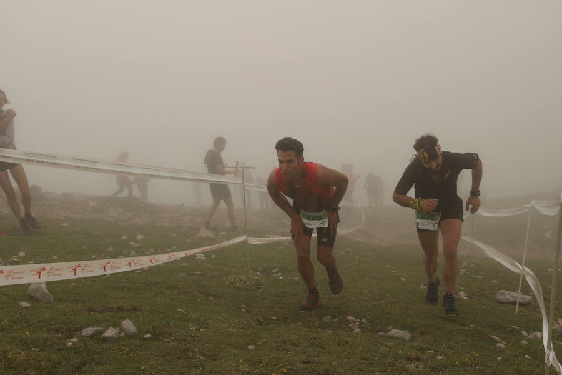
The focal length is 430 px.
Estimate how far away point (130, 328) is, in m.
3.539
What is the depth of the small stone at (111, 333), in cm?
336.7
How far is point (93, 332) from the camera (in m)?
3.414
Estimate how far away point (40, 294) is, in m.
4.246
